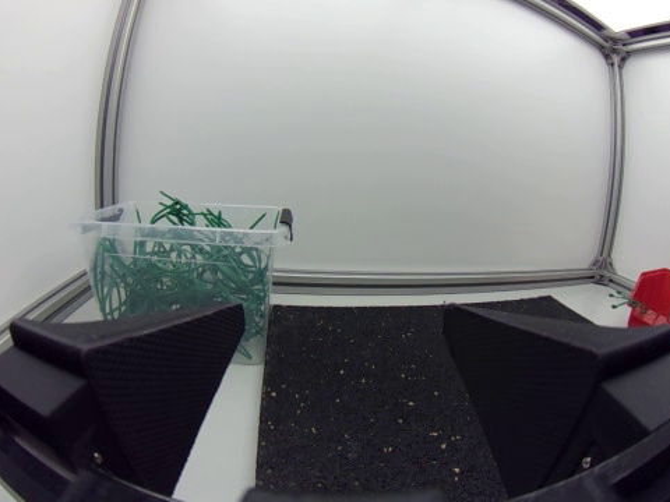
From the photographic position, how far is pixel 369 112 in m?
0.575

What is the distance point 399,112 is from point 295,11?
0.992ft

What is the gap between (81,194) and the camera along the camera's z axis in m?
0.455

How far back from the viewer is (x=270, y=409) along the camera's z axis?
0.929 feet

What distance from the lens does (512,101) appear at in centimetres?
59.9

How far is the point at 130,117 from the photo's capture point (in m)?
0.511

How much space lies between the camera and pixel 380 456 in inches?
9.17

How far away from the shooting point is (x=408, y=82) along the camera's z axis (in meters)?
0.566

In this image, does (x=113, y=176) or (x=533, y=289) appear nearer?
(x=113, y=176)

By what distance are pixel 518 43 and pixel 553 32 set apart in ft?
0.549

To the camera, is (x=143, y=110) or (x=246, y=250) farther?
(x=143, y=110)

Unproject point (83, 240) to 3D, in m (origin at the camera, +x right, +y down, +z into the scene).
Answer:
(-0.307, -0.006, 0.297)

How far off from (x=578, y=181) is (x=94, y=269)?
3.523ft

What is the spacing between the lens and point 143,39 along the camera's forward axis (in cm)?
46.4

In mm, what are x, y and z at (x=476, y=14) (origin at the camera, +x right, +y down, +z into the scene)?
(330, -545, 530)

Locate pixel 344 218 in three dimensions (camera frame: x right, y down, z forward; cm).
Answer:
(1.8, -6.5, 62.8)

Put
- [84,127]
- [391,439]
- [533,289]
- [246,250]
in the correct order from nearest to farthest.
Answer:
1. [391,439]
2. [246,250]
3. [84,127]
4. [533,289]

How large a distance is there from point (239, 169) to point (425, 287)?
44.8cm

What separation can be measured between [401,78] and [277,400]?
59.9 cm

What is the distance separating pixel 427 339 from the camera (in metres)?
0.438

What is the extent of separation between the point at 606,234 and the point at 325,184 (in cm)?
87.0

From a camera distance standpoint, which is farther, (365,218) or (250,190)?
(365,218)

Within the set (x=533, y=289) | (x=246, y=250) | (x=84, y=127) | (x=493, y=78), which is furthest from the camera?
(x=533, y=289)
